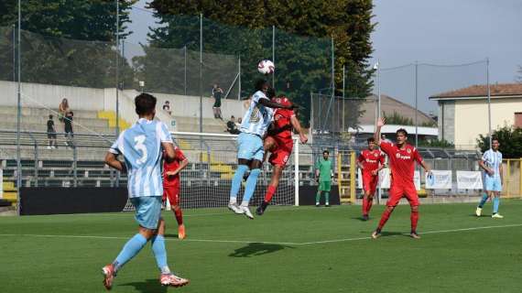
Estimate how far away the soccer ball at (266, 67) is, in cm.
1575.8
